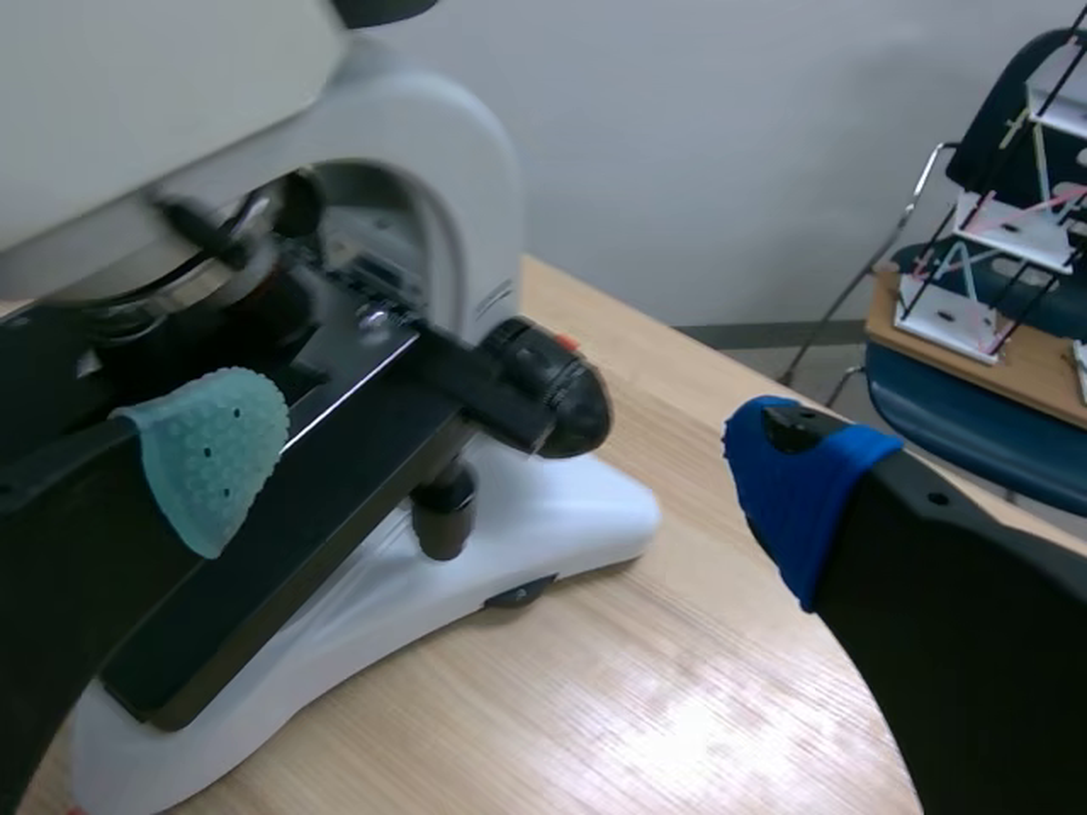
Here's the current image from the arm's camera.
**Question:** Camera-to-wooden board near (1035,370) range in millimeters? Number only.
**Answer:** 1030

